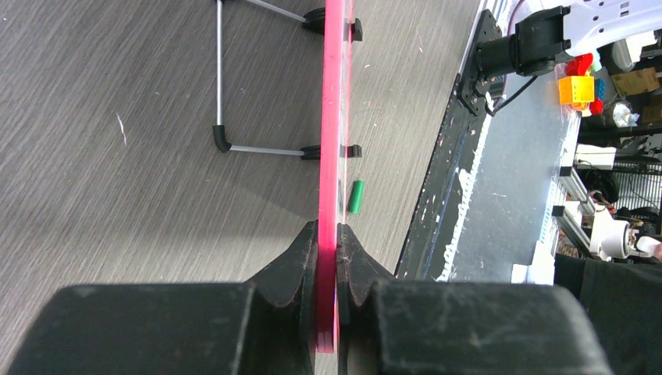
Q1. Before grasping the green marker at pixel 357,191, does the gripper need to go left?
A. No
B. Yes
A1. A

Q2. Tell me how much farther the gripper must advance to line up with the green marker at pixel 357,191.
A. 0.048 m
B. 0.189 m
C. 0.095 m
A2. B

